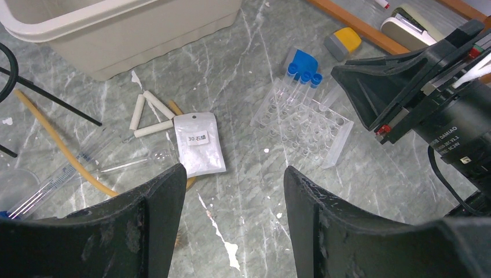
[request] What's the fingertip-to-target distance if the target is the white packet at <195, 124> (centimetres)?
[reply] Approx. 22.2 cm.
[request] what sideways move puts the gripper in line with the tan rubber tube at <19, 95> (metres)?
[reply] 0.314 m to the left.
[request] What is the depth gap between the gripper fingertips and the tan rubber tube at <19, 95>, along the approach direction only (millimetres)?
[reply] Approx. 186 mm.
